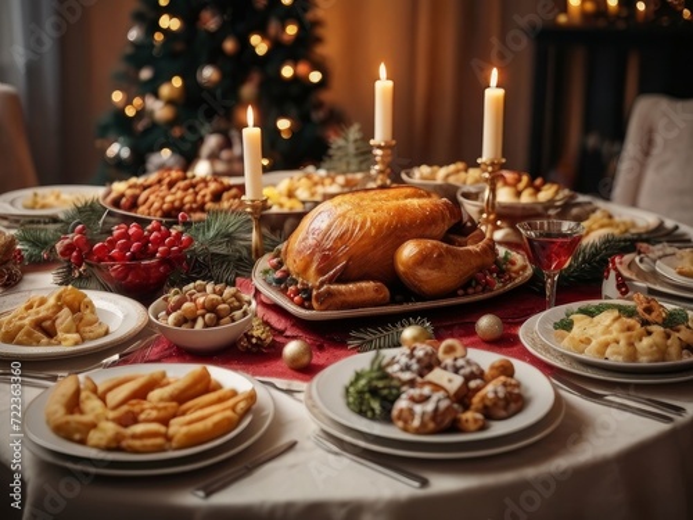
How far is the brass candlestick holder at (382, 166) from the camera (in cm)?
256.1
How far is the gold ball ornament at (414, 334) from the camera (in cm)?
162.6
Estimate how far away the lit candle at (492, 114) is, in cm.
219.5
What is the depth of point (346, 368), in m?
1.328
